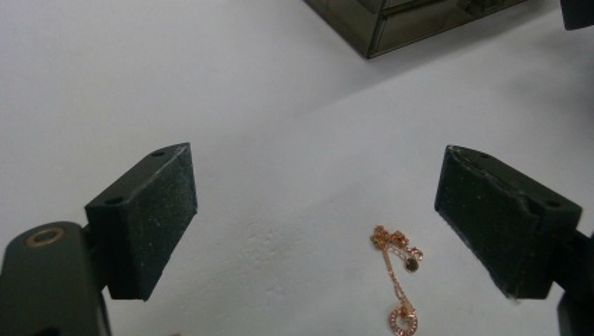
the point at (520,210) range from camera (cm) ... 6.7
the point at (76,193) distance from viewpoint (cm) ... 15.8
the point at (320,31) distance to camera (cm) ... 24.7
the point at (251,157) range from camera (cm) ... 17.8
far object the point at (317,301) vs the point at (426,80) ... point at (426,80)
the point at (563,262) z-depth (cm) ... 6.4
